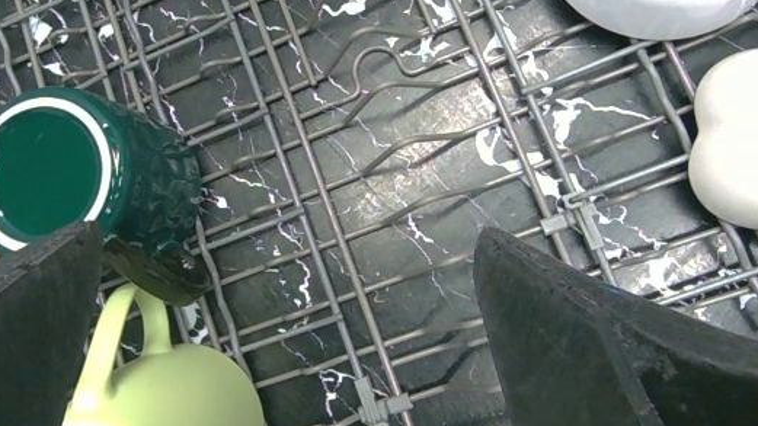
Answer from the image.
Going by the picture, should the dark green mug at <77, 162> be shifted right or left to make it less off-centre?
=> right
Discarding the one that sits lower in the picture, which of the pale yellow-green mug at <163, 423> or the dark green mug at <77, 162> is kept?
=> the dark green mug
